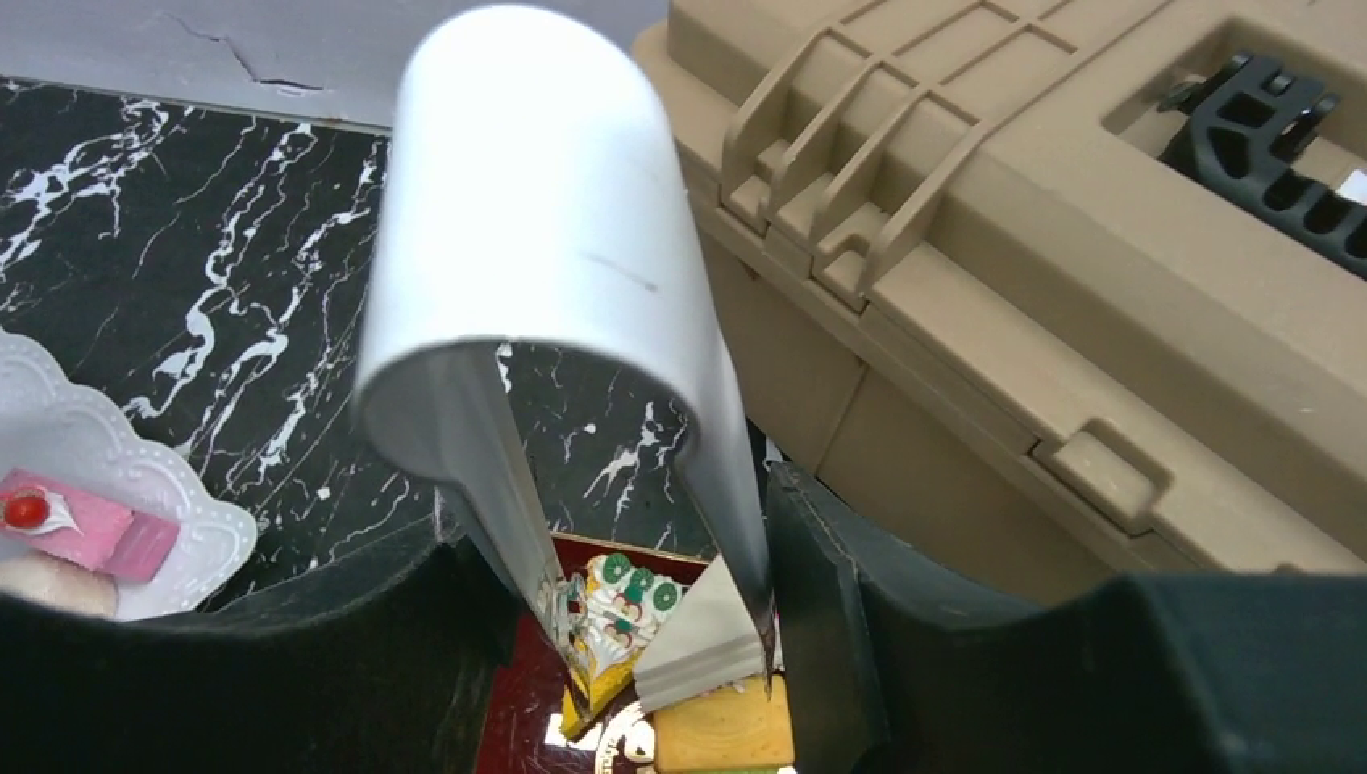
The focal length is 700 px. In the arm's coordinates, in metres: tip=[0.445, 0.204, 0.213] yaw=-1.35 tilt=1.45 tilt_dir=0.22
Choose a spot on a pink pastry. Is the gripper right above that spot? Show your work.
Pink pastry: pixel (87, 531)
Going straight down, the gripper lands at: (647, 476)
Offset right in the image: about -0.244 m
Offset up in the image: about 0.047 m (as if seen from straight overhead; perspective puts the point's pixel below the landing spot)
Image right, in the arm's axes = (cos(yaw), sin(yaw)) = (cos(-1.35), sin(-1.35)) = (0.219, -0.976)
Image up, in the arm's axes = (-sin(yaw), cos(yaw)) = (0.976, 0.219)
Move = offset right * image right + offset up * image up = -0.244 * (0.219, -0.976) + 0.047 * (0.976, 0.219) = (-0.008, 0.248) m
Goal = tip + move = (0.445, 0.204) + (-0.008, 0.248) = (0.437, 0.452) m
Distance to move = sqrt((-0.008)^2 + 0.248^2) = 0.248 m
Lined up (within 0.02 m)? 0.248 >= 0.02, so no
